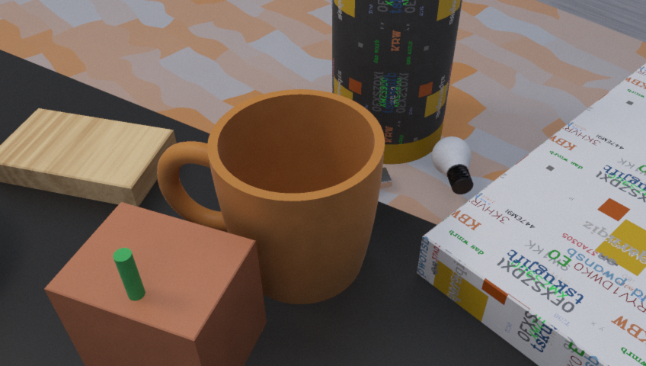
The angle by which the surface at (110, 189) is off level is 90°.
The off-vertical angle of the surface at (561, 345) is 0°.
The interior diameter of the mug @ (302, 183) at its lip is 6.6 cm.
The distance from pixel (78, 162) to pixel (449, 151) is 20.5 cm.
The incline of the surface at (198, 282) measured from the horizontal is 0°.
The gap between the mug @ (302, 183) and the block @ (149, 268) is 0.6 cm.
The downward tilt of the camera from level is 43°.
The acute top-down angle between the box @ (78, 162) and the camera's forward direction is 75°.
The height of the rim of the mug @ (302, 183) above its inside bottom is 7.2 cm.
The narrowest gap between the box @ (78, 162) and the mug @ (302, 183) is 3.8 cm.
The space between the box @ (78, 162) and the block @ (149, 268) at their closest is 5.4 cm.
